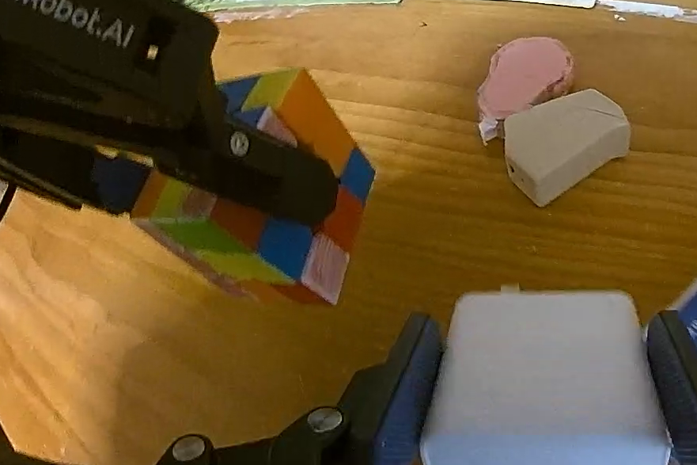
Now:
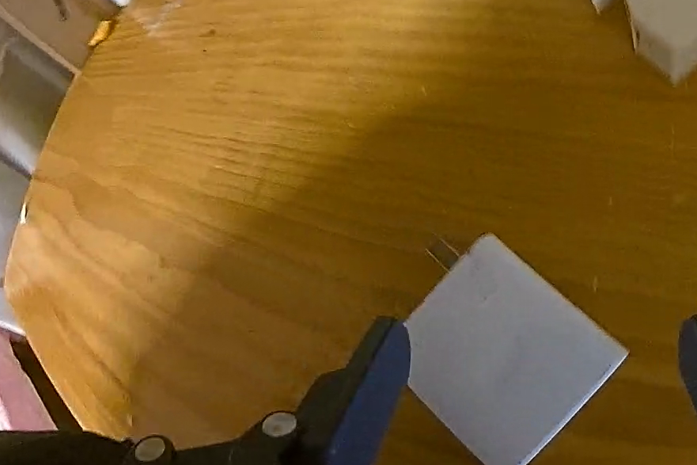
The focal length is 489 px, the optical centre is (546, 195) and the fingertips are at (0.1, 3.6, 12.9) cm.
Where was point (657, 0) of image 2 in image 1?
[527, 137]
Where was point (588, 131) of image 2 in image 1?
[463, 246]
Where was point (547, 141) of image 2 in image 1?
[430, 253]
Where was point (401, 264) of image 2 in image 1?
[308, 346]
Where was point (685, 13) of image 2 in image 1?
[548, 150]
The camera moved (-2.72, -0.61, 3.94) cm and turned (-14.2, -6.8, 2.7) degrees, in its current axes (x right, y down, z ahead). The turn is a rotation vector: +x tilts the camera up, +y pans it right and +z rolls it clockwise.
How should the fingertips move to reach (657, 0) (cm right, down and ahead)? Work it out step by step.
Match in image 1: (527, 137)
Lens distortion: too large to triangulate
Depth ≈ 17.4 cm
Right of the camera ≈ 4.3 cm
Down from the camera ≈ -7.5 cm
Offset = (right, down, depth) − fingertips = (4.3, -7.5, 17.4) − (0.1, 3.6, 12.9) = (4.2, -11.1, 4.5) cm
Is that point where the fingertips would close? no
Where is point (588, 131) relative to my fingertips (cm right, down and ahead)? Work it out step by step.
Match in image 1: (463, 246)
Lens distortion: small
Without the rotation = (463, 246) rotated by (14.2, 6.8, -2.7) degrees = (521, 127)
Disparity in x = 521 − 588 = -67 px
Pixels from centre = 521 − 546 = -25 px
Depth = (focal length × move right − pixels from centre × move ahead) / disparity = (489 × (-2.72) − (-25) × 3.94) / (-67) = (-1330.08 − (-98.5)) / (-67) = -1231.58 / (-67) = 18.4 cm
Right of the camera = (x − centre x) × depth / focal length = (588 − 546) × 18.4 / 489 = 1.6 cm
Down from the camera = (y − centre y) × depth / focal length = (131 − 195) × 18.4 / 489 = -2.4 cm
Offset = (right, down, depth) − fingertips = (1.6, -2.4, 18.4) − (0.1, 3.6, 12.9) = (1.5, -6.0, 5.5) cm
Is that point where the fingertips would close? no
